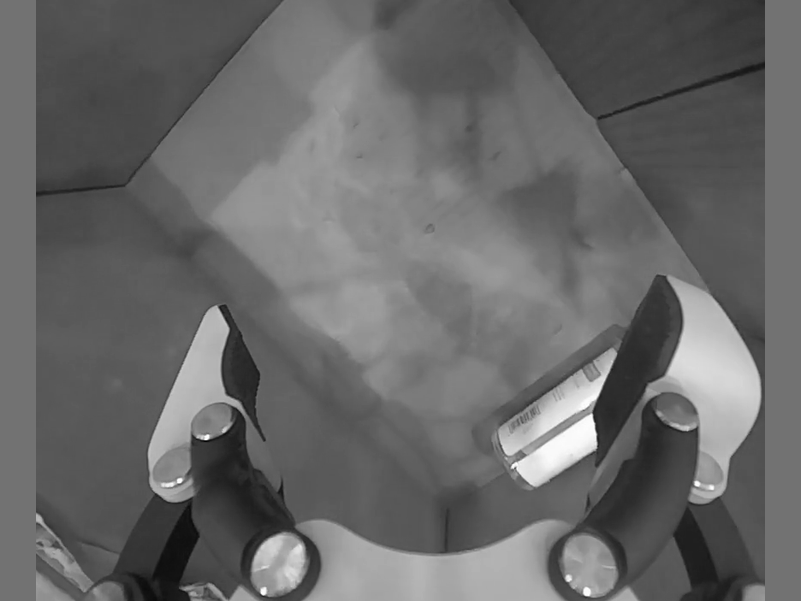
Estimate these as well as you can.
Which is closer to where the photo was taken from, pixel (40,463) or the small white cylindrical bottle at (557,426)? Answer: Looking at pixel (40,463) and the small white cylindrical bottle at (557,426), the camera sits closer to pixel (40,463).
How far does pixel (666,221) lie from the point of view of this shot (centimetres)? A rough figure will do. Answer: The camera sees pixel (666,221) at a depth of 20 cm.
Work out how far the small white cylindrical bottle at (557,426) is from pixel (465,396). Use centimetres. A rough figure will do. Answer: The distance of the small white cylindrical bottle at (557,426) from pixel (465,396) is about 6 cm.
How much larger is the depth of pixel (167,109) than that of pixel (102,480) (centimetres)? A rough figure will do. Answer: Depth-wise, pixel (167,109) exceeds pixel (102,480) by 5 cm.
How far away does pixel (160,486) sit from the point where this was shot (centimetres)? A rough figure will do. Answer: Pixel (160,486) sits 9 cm from the camera.
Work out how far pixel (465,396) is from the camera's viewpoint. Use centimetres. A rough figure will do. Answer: By my estimate, pixel (465,396) is 26 cm from the camera.
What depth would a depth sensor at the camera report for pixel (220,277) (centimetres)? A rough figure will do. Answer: The depth of pixel (220,277) is 26 cm.
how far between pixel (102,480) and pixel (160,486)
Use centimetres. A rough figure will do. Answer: Taking depth into account, pixel (102,480) and pixel (160,486) are 9 cm apart.
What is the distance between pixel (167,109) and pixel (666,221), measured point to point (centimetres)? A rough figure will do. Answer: As the crow flies, pixel (167,109) to pixel (666,221) is 26 cm.
